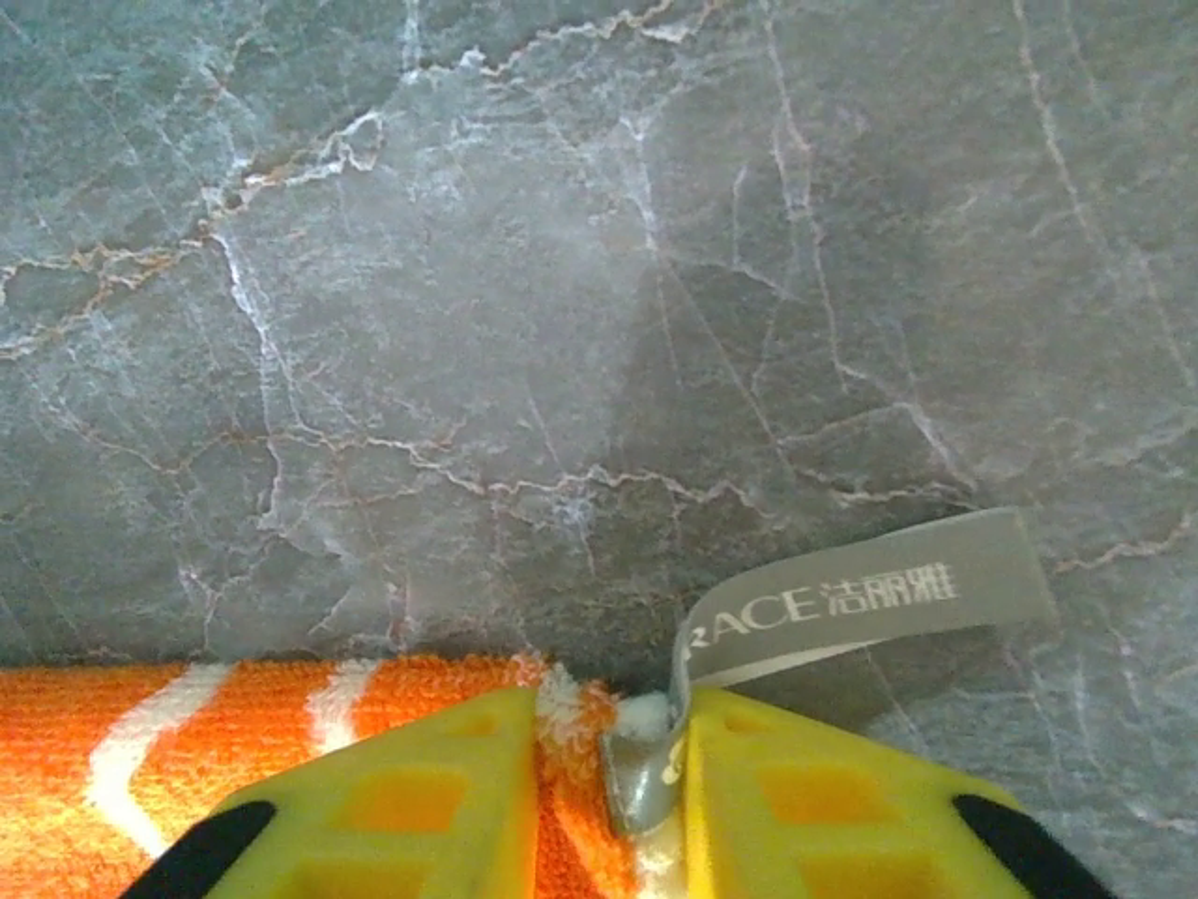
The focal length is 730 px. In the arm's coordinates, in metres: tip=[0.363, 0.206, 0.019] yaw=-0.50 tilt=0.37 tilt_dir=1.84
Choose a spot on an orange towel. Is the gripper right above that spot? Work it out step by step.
Orange towel: pixel (118, 757)
Where the gripper would land: (609, 718)
Offset right in the picture ≈ -0.067 m
Offset up in the picture ≈ -0.009 m
Picture right, in the arm's axes = (cos(yaw), sin(yaw)) = (cos(-0.50), sin(-0.50)) = (0.878, -0.479)
Picture up, in the arm's axes = (-sin(yaw), cos(yaw)) = (0.479, 0.878)
Move = offset right × picture right + offset up × picture up = -0.067 × (0.878, -0.479) + (-0.009) × (0.479, 0.878) = (-0.063, 0.024) m
Goal = tip + move = (0.363, 0.206) + (-0.063, 0.024) = (0.300, 0.230) m
Distance to move = √((-0.063)² + 0.024²) = 0.067 m
Lined up (within 0.02 m)? 0.067 ≥ 0.02, so no
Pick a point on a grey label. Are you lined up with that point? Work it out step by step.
Grey label: pixel (966, 570)
Where the gripper would land: (609, 718)
Offset right in the picture ≈ 0.040 m
Offset up in the picture ≈ 0.023 m
Picture right, in the arm's axes = (cos(yaw), sin(yaw)) = (cos(-0.50), sin(-0.50)) = (0.878, -0.479)
Picture up, in the arm's axes = (-sin(yaw), cos(yaw)) = (0.479, 0.878)
Move = offset right × picture right + offset up × picture up = 0.040 × (0.878, -0.479) + 0.023 × (0.479, 0.878) = (0.046, 0.001) m
Goal = tip + move = (0.363, 0.206) + (0.046, 0.001) = (0.409, 0.207) m
Distance to move = √(0.046² + 0.001²) = 0.046 m
Lined up (within 0.02 m)? 0.046 ≥ 0.02, so no
